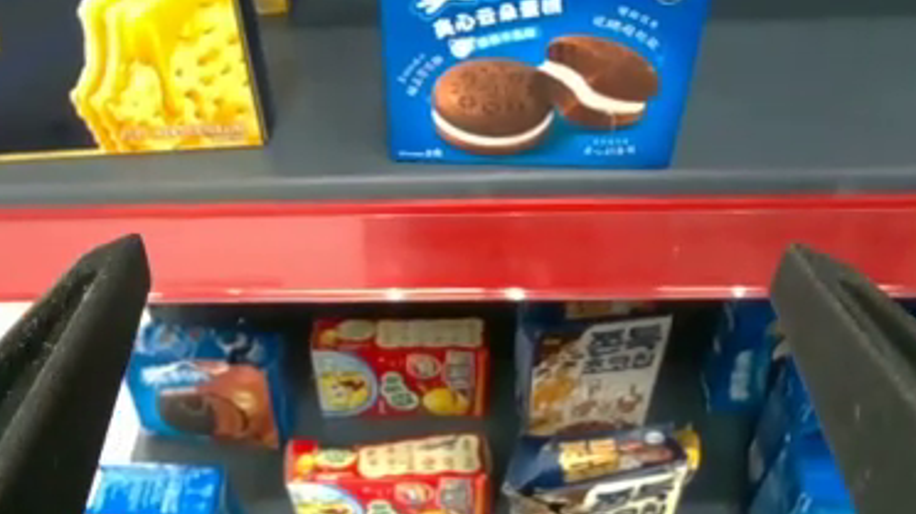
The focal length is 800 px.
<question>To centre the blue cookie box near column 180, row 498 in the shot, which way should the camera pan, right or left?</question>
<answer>left</answer>
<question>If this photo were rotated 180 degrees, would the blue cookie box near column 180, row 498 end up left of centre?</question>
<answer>no</answer>
